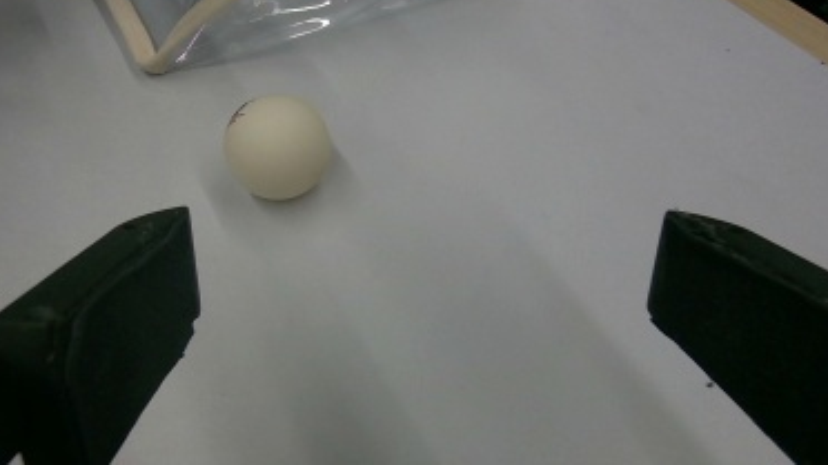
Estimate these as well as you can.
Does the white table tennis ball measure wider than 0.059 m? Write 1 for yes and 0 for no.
0
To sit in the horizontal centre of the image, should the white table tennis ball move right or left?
right
